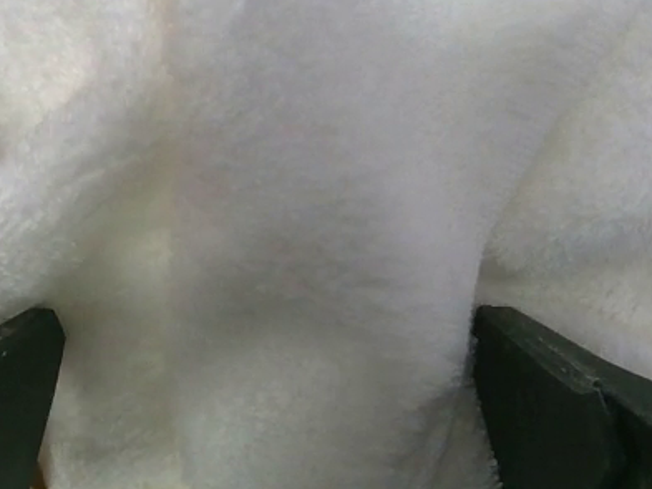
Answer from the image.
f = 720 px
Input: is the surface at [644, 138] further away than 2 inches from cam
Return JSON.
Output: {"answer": true}
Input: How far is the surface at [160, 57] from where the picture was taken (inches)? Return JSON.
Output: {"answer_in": 4.8}
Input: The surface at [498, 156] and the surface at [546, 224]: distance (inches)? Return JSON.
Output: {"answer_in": 0.6}
